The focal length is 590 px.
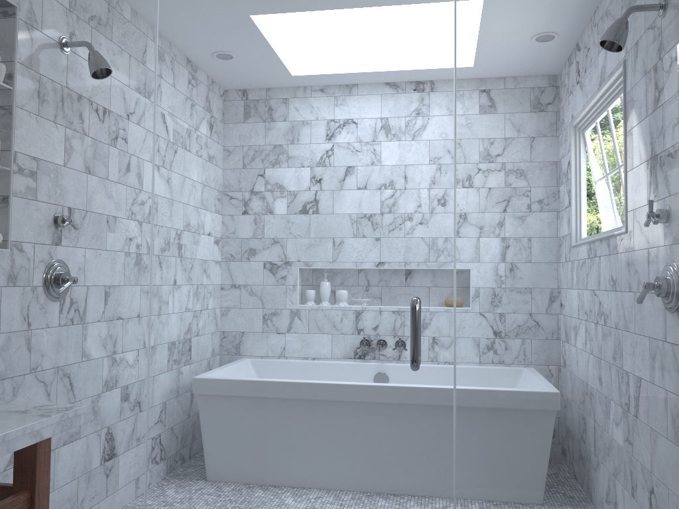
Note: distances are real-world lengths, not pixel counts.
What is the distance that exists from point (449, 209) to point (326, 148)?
4.84 feet

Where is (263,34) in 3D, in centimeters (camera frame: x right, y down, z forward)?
(-78, -227, 605)

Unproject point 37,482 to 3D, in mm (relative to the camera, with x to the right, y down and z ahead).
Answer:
(-716, 540, 1394)

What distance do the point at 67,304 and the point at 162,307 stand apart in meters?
0.81

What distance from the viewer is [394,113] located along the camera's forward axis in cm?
641

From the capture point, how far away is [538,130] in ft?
20.5

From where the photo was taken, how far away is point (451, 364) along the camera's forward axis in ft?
17.6

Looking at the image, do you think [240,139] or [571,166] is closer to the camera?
[571,166]

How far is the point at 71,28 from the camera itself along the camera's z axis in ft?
17.8

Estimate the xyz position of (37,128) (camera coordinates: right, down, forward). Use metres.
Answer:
(-2.54, -1.06, 4.94)

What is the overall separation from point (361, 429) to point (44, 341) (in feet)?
7.91

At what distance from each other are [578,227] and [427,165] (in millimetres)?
1623

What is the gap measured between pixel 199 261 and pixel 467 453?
9.76 ft

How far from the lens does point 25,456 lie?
55.0 inches

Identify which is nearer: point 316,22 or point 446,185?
point 446,185

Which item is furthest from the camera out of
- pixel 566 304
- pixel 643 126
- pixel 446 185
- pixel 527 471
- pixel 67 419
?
pixel 446 185

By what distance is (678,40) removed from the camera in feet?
15.8

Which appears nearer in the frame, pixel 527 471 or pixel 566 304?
pixel 527 471

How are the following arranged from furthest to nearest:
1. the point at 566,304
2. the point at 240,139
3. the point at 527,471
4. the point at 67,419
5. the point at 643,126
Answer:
1. the point at 240,139
2. the point at 566,304
3. the point at 643,126
4. the point at 527,471
5. the point at 67,419

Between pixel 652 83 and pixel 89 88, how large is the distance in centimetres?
490

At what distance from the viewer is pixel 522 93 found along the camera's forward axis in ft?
20.9

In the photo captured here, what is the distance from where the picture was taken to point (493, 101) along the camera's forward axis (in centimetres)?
638

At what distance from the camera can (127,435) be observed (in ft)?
14.4
